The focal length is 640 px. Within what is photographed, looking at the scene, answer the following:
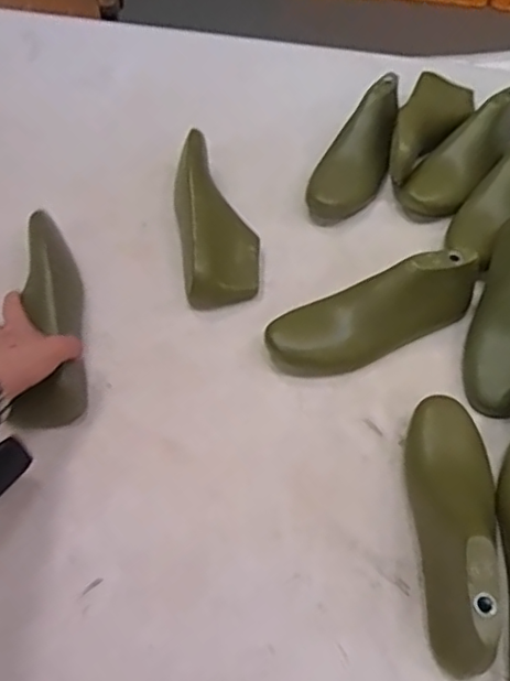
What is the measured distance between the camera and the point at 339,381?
663mm

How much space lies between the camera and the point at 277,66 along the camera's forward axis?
928mm

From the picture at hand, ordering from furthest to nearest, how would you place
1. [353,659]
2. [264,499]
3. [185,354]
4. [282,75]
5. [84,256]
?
[282,75] → [84,256] → [185,354] → [264,499] → [353,659]

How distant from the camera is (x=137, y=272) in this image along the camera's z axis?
731 millimetres

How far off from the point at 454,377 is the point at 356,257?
0.202 meters

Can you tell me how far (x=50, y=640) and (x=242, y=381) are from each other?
29.0 centimetres

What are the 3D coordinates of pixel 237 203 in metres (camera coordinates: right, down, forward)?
(-0.021, -0.166, 0.793)

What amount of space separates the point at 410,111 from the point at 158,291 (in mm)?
387

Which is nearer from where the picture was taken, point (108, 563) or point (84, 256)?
point (108, 563)

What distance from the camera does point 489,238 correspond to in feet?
2.477

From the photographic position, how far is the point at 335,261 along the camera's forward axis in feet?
2.519

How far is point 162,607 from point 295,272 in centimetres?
39.1

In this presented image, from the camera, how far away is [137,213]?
2.505 feet

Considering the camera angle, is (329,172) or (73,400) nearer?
(73,400)

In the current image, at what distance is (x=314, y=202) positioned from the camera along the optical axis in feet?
2.580

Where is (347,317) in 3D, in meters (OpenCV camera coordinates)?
(0.097, -0.023, 0.670)

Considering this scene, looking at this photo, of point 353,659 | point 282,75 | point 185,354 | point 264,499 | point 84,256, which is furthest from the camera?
point 282,75

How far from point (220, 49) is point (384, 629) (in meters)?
0.797

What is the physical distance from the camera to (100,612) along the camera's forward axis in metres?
0.525

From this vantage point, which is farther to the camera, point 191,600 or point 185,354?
point 185,354

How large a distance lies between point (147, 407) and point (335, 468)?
195mm

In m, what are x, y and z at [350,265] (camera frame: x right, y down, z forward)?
(0.114, -0.090, 0.769)

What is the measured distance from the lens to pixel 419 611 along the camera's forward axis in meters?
0.534
